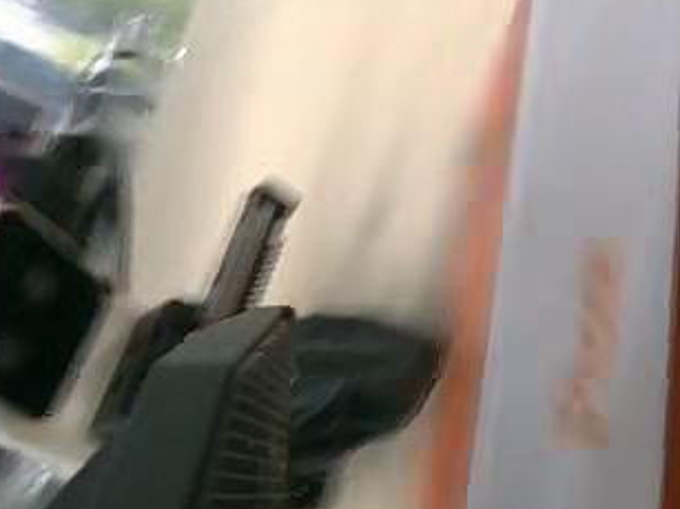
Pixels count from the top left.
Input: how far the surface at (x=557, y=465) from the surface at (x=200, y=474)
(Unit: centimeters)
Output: around 5.9 centimeters
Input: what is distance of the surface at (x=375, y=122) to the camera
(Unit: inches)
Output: around 13.6 inches
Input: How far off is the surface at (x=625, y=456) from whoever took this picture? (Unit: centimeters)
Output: around 10.9 centimeters
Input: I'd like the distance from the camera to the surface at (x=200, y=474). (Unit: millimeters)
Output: around 65 millimeters
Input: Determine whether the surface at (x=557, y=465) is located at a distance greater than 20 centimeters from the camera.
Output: nope
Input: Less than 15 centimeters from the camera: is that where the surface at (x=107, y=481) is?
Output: yep
